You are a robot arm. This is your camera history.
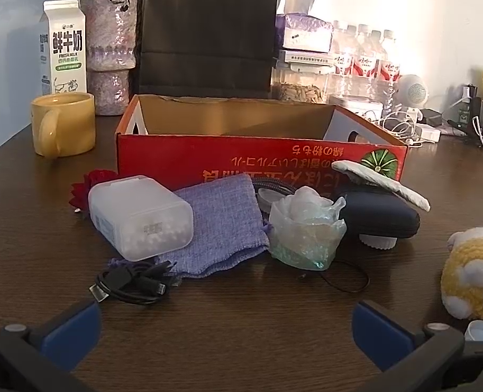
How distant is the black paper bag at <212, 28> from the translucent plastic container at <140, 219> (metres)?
They're about 0.54 m apart.
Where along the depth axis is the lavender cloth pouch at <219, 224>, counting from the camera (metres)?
The camera is 0.34 m from the lavender cloth pouch at <219, 224>.
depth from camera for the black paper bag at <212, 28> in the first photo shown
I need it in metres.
Approximately 0.71 m.
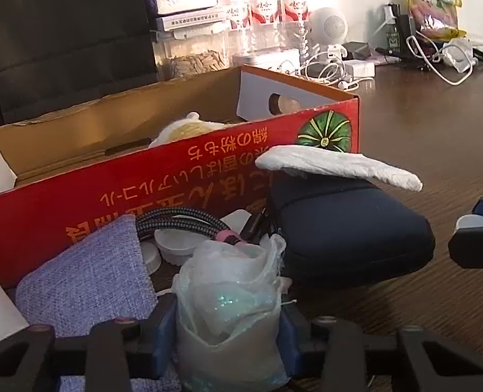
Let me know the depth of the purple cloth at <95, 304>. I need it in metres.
Roughly 0.19 m.
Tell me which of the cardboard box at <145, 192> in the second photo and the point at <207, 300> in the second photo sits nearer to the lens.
The point at <207, 300> in the second photo is nearer.
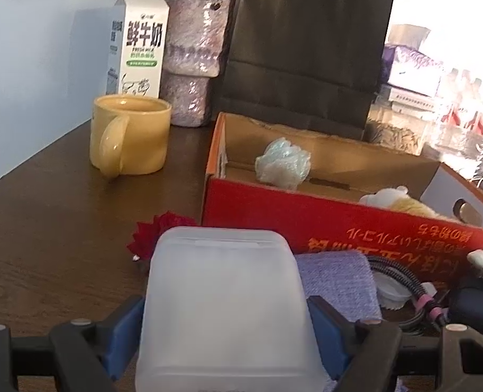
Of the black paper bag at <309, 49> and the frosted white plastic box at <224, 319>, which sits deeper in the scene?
The black paper bag, it's more distant.
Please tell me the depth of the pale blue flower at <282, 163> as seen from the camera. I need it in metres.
The camera is 0.46 m from the pale blue flower at <282, 163>.
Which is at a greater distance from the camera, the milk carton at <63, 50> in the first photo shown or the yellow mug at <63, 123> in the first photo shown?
The milk carton is further away.
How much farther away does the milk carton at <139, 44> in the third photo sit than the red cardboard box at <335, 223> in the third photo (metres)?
The milk carton at <139, 44> in the third photo is 0.26 m farther back.
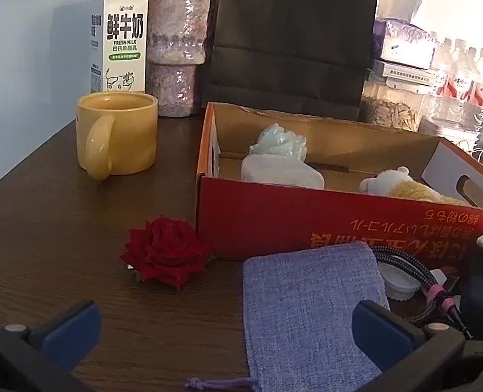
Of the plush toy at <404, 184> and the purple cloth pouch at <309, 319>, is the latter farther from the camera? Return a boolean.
false
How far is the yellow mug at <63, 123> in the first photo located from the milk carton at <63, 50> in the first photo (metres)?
0.23 m or so.
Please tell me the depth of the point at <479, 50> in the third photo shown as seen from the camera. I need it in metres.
It's about 0.70 m away.
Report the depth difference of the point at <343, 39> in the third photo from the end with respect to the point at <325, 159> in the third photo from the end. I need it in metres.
The gap is 0.52 m.
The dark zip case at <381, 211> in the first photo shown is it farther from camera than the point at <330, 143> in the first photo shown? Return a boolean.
false
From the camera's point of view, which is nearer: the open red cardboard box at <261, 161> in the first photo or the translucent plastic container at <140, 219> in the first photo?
The translucent plastic container is closer to the camera.
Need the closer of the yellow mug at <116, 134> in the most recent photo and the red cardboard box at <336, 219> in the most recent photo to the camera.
That would be the red cardboard box.
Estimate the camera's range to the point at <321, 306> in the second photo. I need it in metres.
I'd say 0.21 m.
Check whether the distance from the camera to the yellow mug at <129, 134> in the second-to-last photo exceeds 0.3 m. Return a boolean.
true
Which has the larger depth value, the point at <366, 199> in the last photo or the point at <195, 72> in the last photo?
The point at <195, 72> in the last photo, by depth.
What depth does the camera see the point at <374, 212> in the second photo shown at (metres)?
About 0.19 m.
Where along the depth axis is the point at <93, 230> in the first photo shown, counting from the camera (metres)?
Approximately 0.35 m.
